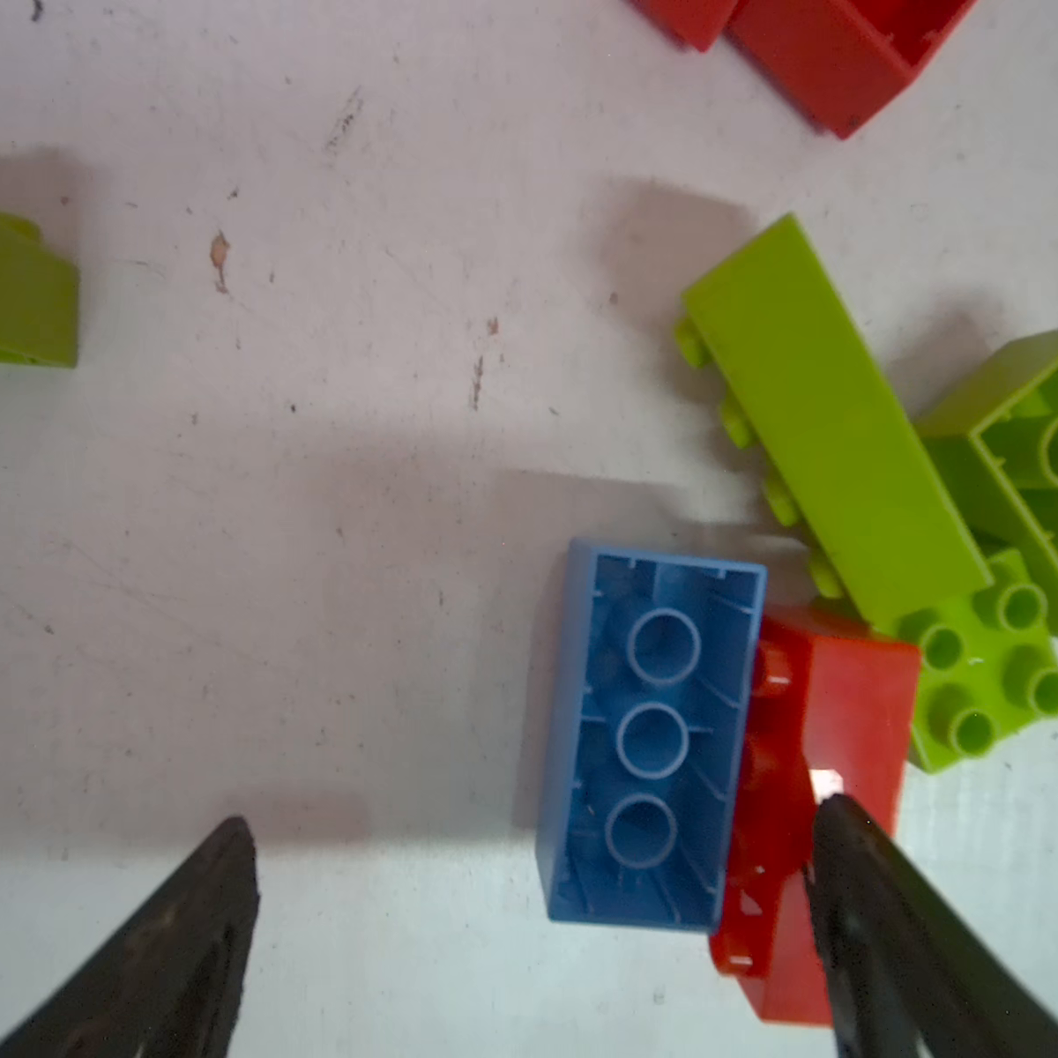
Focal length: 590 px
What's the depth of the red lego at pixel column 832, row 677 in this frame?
100 millimeters
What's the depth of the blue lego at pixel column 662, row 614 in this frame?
108 millimeters
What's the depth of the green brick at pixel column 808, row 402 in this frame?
96 millimeters
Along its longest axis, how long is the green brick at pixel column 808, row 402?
63 millimeters
